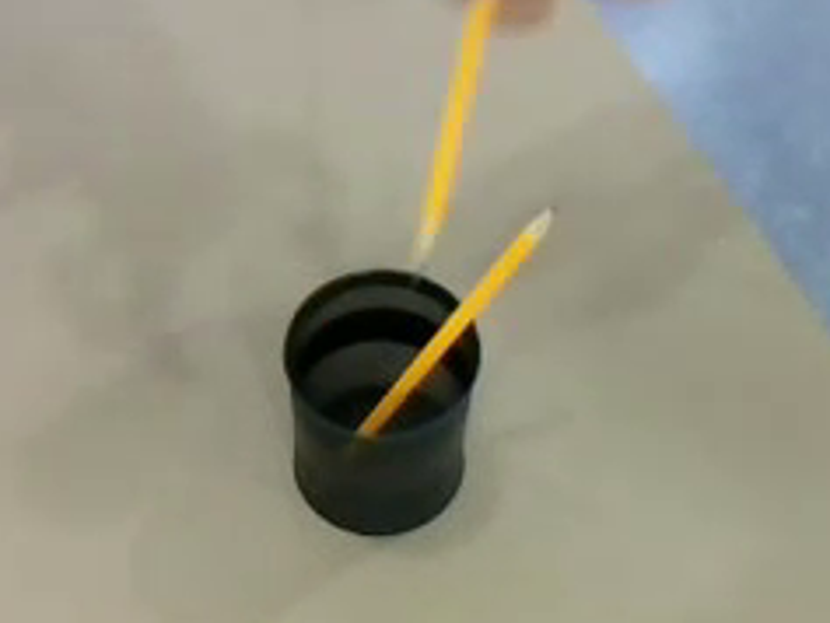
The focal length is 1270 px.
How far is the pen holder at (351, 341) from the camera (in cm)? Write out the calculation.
Physical span ≈ 12.0 cm
Edges: (383, 271), (383, 533)
Apparent span = 533 − 271 = 262 px
Depth = focal length × physical span / apparent span = 1270 × 12.0 / 262 = 58.2 cm
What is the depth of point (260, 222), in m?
0.67
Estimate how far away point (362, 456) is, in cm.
52.7
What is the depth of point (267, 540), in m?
0.58
